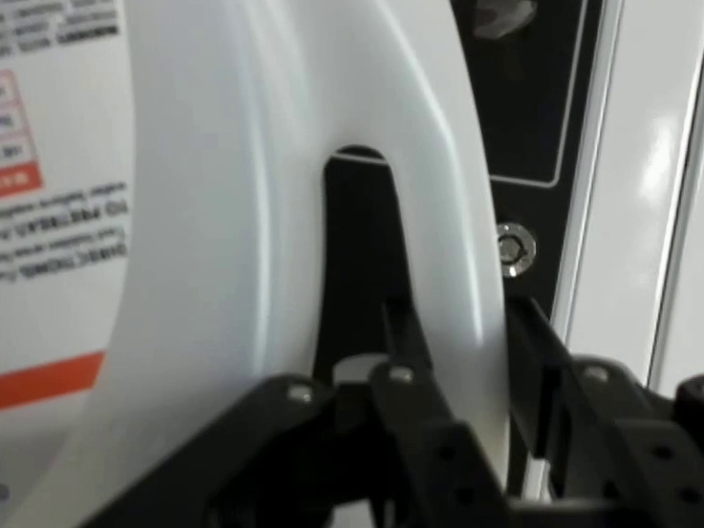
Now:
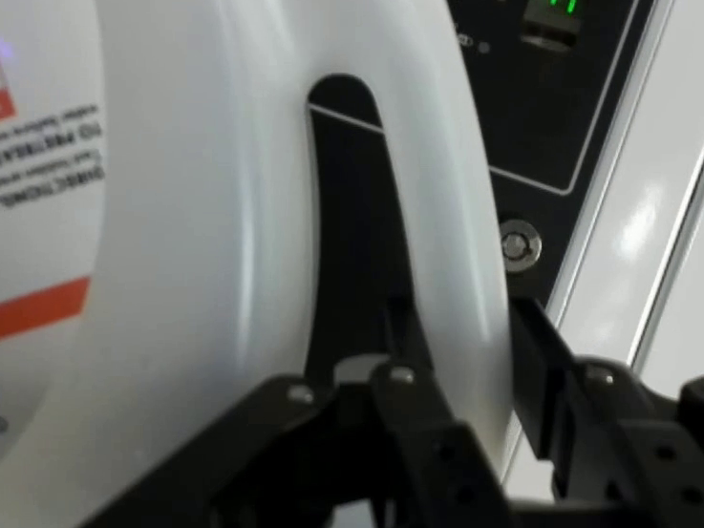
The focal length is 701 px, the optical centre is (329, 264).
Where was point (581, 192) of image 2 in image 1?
[568, 177]
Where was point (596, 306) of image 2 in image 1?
[606, 293]
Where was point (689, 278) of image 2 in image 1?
[699, 247]
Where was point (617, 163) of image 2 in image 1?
[602, 143]
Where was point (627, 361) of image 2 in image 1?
[649, 344]
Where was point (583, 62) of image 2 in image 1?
[547, 45]
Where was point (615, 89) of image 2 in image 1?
[586, 66]
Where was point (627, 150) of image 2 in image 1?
[609, 127]
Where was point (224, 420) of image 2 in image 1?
on the gripper
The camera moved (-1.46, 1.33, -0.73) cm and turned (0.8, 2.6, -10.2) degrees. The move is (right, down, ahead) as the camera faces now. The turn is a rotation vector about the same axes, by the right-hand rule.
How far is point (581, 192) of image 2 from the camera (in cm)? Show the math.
In image 1: (568, 177)
Lens distortion: small
With the camera's turn undone = (568, 177) rotated by (-0.8, -2.6, 10.2) degrees = (543, 228)
Disparity in x = 543 − 581 = -38 px
Pixels from centre = 543 − 329 = 214 px
Depth = (focal length × move right − pixels from centre × move ahead) / disparity = (701 × (-1.46) − 214 × (-0.73)) / (-38) = (-1023.46 − (-156.22)) / (-38) = -867.24 / (-38) = 22.8 cm
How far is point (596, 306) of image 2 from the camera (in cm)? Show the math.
In image 1: (606, 293)
Lens distortion: small
With the camera's turn undone = (606, 293) rotated by (-0.8, -2.6, 10.2) degrees = (560, 347)
Disparity in y = 347 − 306 = 41 px
Pixels from centre = 347 − 264 = 83 px
Depth = (focal length × move down − pixels from centre × move ahead) / disparity = (701 × 1.33 − 83 × (-0.73)) / 41 = (932.33 − (-60.59)) / 41 = 992.92 / 41 = 24.2 cm
